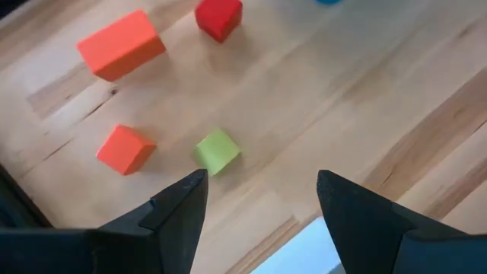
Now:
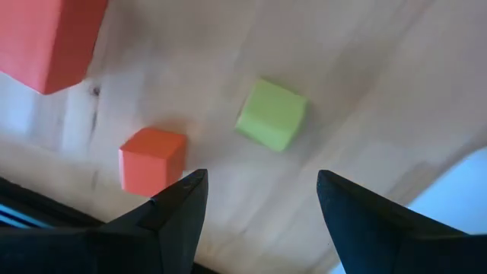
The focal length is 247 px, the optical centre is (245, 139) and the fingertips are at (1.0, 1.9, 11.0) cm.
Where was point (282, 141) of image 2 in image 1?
[218, 168]
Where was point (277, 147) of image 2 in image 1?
[214, 171]
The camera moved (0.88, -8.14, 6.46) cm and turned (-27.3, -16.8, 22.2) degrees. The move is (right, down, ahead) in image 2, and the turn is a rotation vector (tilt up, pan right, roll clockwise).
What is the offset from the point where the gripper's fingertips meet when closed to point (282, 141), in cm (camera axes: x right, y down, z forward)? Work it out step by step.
Same point in image 1: (218, 168)
Lens distortion: small
With the camera's turn undone = (218, 168) rotated by (27.3, 16.8, -22.2) degrees = (281, 42)
Shift in y = 42 - 141 = -99 px
Pixels from centre = 42 - 139 = -97 px
Depth = (focal length × move down - pixels from centre × move ahead) / shift = (247 × (-8.14) - (-97) × 6.46) / (-99) = (-2010.58 - (-626.62)) / (-99) = -1383.96 / (-99) = 14.0 cm
Right of the camera = (x - centre x) × depth / focal length = (282 - 245) × 14.0 / 247 = 2.1 cm
Down from the camera = (y - centre y) × depth / focal length = (141 - 139) × 14.0 / 247 = 0.1 cm
Offset = (right, down, depth) - fingertips = (2.1, 0.1, 14.0) - (1.0, 1.9, 11.0) = (1.1, -1.8, 3.0) cm
Would closing now pinch that exact spot? no
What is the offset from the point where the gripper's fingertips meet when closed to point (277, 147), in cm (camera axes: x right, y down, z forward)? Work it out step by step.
Same point in image 1: (214, 171)
Lens distortion: small
With the camera's turn undone = (214, 171) rotated by (27.3, 16.8, -22.2) degrees = (278, 47)
Shift in y = 47 - 147 = -100 px
Pixels from centre = 47 - 139 = -92 px
Depth = (focal length × move down - pixels from centre × move ahead) / shift = (247 × (-8.14) - (-92) × 6.46) / (-100) = (-2010.58 - (-594.32)) / (-100) = -1416.26 / (-100) = 14.2 cm
Right of the camera = (x - centre x) × depth / focal length = (277 - 245) × 14.2 / 247 = 1.8 cm
Down from the camera = (y - centre y) × depth / focal length = (147 - 139) × 14.2 / 247 = 0.5 cm
Offset = (right, down, depth) - fingertips = (1.8, 0.5, 14.2) - (1.0, 1.9, 11.0) = (0.8, -1.4, 3.2) cm
Would closing now pinch that exact spot? no
